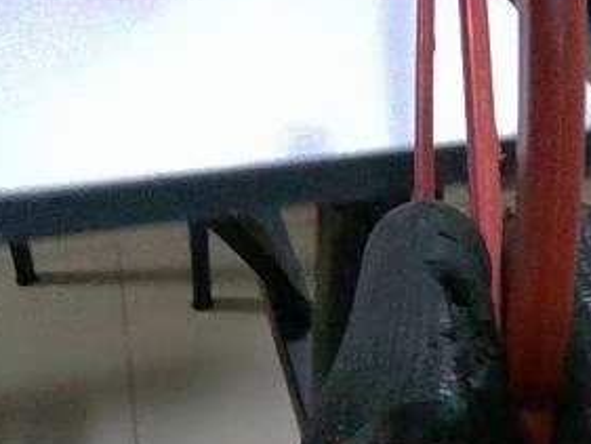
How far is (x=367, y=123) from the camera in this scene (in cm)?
25.3

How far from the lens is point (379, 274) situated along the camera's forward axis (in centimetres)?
7.3

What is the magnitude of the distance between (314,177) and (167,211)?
42 millimetres

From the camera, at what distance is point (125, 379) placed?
1089 mm

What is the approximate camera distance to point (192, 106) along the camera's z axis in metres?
0.261

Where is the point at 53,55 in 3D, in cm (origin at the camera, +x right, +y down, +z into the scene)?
(-7.6, -5.3, 28.0)

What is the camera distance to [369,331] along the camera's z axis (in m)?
0.067

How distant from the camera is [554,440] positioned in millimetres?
63

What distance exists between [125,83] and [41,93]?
24 millimetres

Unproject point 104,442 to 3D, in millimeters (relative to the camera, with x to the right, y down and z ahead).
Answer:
(-214, 250, 1026)

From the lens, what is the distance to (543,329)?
0.204 feet

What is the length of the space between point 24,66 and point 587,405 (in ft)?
0.808

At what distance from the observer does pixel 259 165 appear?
0.242 metres

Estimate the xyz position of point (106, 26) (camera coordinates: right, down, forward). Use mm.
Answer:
(-63, -66, 294)

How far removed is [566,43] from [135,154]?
0.198m

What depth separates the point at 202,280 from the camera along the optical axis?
1182mm
